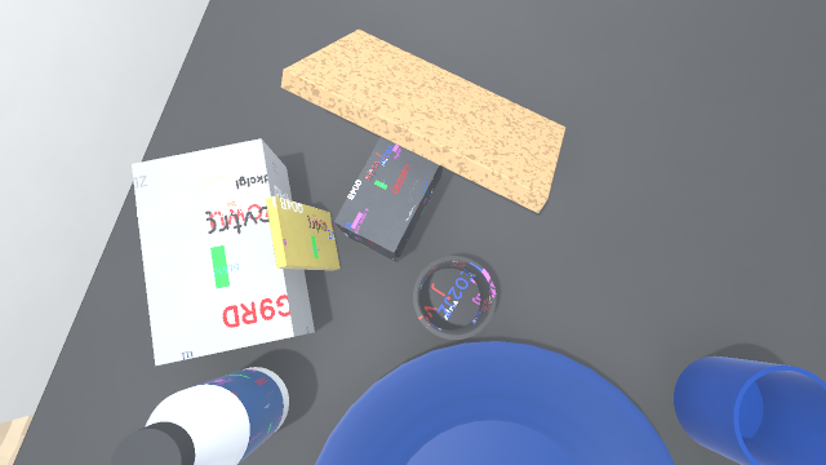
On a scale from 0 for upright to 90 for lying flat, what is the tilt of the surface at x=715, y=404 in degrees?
about 0 degrees
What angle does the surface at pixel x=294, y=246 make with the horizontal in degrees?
about 72 degrees
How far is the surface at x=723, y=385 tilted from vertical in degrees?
about 0 degrees
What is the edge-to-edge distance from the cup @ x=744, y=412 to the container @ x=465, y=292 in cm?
about 14.4 cm
